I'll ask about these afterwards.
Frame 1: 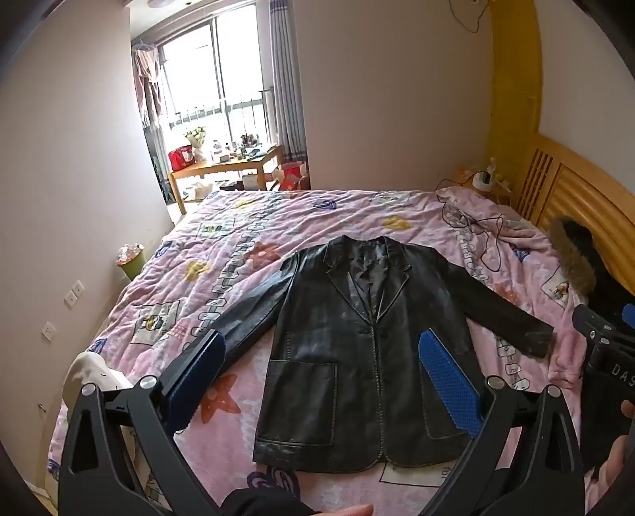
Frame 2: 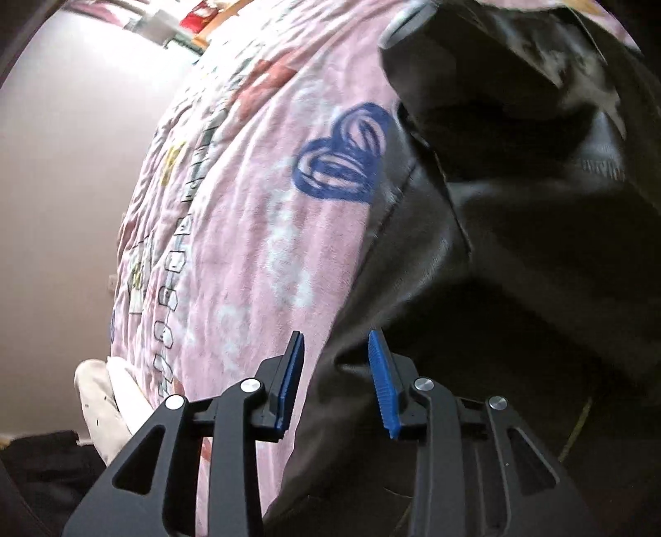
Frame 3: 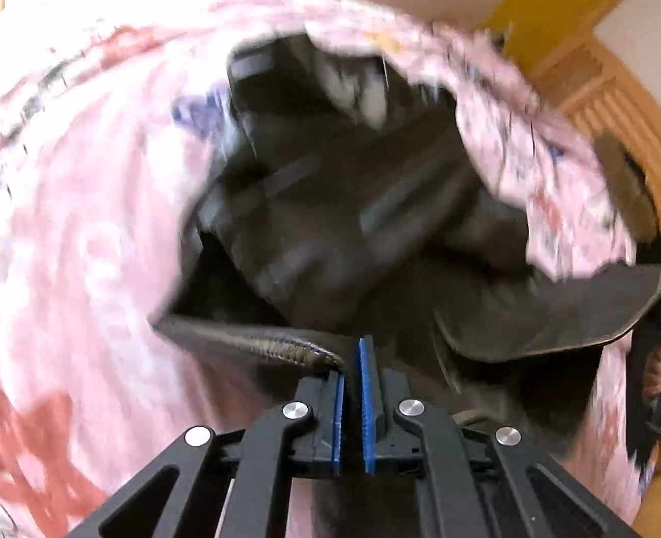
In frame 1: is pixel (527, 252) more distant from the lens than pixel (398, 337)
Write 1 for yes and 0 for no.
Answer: 1
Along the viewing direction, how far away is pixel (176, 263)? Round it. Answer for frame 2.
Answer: ~27 cm
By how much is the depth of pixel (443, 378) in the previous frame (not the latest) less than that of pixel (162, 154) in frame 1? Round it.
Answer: 217 cm
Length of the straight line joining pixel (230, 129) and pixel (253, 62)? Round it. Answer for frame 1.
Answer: ~85 cm
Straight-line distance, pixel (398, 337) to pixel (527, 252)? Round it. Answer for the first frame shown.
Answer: ~71 cm
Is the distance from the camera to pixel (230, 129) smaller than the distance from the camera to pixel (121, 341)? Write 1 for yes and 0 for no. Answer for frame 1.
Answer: 0
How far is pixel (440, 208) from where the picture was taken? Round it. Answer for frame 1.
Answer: ~111 cm
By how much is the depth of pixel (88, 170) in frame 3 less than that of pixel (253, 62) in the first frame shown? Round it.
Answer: 166 cm
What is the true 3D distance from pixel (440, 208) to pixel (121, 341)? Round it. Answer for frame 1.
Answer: ~148 cm
